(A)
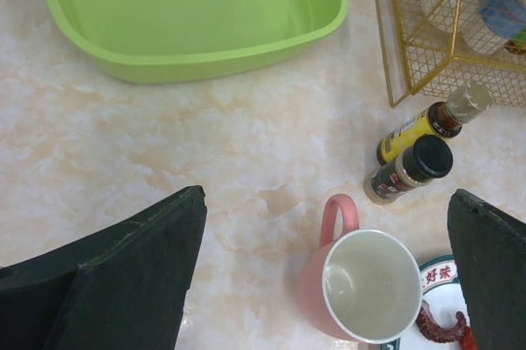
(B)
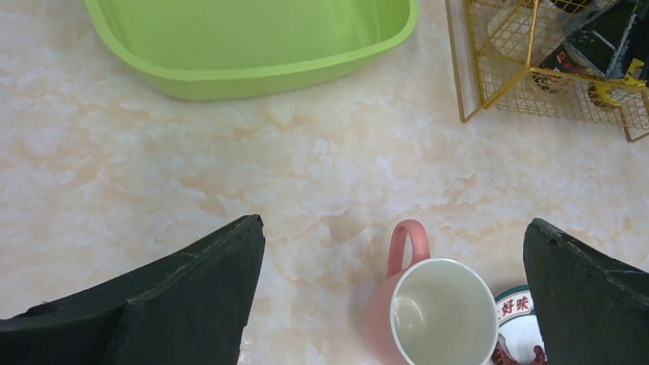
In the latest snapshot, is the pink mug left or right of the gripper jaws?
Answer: right
